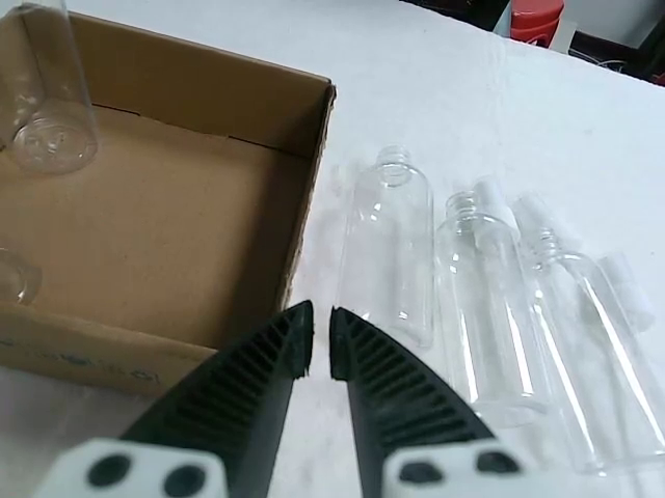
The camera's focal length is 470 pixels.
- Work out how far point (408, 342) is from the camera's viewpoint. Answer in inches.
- Roughly 8.4 in.
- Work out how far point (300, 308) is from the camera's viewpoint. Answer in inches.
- Roughly 5.2 in.
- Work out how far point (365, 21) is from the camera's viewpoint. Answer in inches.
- Roughly 14.5 in.
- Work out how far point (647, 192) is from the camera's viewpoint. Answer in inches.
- Roughly 11.9 in.
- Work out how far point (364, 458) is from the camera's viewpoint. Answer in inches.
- Roughly 3.6 in.
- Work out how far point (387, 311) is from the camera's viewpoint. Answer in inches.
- Roughly 8.8 in.
